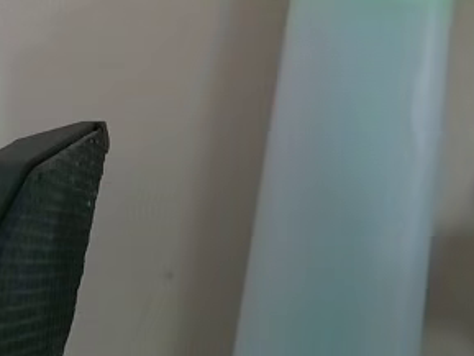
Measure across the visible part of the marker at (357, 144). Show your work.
Physical span ≈ 2.3 cm
Edge pixels: (269, 136), (437, 153)
Apparent span = √((437 - 269)² + (153 - 136)²) = 169 px
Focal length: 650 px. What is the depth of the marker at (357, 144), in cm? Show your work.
Distance = focal length · physical span / apparent span = 650 · 2.3 / 169 = 8.8 cm
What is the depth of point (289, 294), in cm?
8.3
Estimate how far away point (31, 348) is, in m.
0.072
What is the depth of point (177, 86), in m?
0.110
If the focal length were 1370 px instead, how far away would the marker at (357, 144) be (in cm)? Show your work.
Distance = focal length · physical span / apparent span = 1370 · 2.3 / 169 = 18.6 cm
